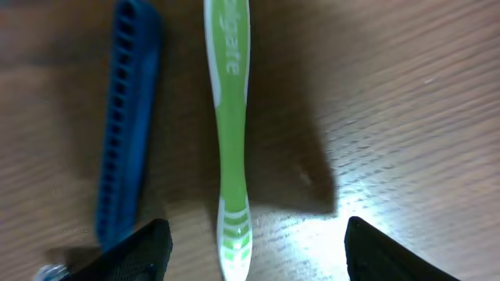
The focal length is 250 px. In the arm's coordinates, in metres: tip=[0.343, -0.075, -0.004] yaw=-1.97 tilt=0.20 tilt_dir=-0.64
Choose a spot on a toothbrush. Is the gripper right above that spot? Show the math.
Toothbrush: pixel (226, 12)
Where the gripper would land: (249, 230)
Gap right in the image ≈ -0.007 m
Gap up in the image ≈ 0.074 m
Image right, in the arm's axes = (cos(yaw), sin(yaw)) = (cos(-1.97), sin(-1.97)) = (-0.389, -0.921)
Image up, in the arm's axes = (-sin(yaw), cos(yaw)) = (0.921, -0.389)
Move = gap right · image right + gap up · image up = -0.007 · (-0.389, -0.921) + 0.074 · (0.921, -0.389) = (0.071, -0.022) m
New position = tip + move = (0.343, -0.075) + (0.071, -0.022) = (0.414, -0.097) m
Distance to move = √(0.071² + (-0.022)²) = 0.074 m
Lined up (within 0.02 m)? 0.074 ≥ 0.02, so no
